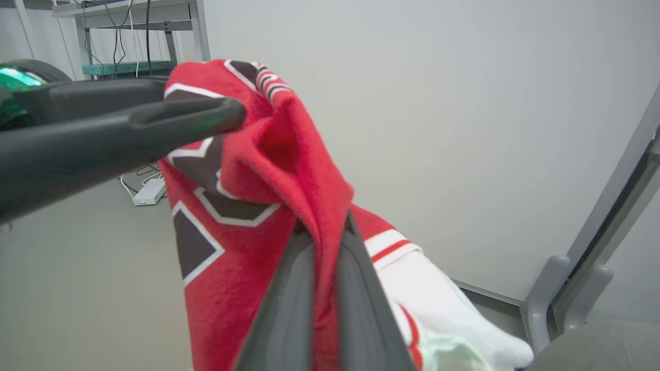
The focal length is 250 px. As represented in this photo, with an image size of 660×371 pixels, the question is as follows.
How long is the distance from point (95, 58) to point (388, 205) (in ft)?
5.962

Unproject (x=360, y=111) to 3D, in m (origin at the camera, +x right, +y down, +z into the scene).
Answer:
(0.076, -0.171, 0.596)

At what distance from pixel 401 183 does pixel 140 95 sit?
1.919ft

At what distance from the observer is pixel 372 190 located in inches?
26.23

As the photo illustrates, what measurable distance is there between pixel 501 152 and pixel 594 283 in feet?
1.175

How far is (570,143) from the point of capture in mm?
446

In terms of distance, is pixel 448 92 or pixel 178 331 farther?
pixel 178 331

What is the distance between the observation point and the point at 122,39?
132.1cm

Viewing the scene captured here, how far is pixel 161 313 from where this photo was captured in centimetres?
63.9

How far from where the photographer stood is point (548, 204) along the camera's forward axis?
50.1cm

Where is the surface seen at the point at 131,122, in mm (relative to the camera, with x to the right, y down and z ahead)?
(-50, -16, 64)

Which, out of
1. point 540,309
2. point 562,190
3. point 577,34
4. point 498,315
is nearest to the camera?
point 577,34

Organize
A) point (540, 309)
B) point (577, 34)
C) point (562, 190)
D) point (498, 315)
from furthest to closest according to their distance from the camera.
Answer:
point (498, 315) > point (540, 309) > point (562, 190) > point (577, 34)

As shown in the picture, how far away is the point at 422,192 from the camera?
2.001 feet

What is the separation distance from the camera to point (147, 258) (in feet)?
2.630

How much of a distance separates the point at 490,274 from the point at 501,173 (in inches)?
10.70

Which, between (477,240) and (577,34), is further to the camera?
(477,240)

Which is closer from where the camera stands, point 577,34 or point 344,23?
point 577,34

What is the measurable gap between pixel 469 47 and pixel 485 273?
523 mm

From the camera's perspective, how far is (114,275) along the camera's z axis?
0.733 metres

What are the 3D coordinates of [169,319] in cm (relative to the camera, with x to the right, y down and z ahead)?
(-39.8, 34.2, 62.2)

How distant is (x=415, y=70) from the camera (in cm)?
51.3

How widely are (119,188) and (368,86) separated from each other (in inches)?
50.16
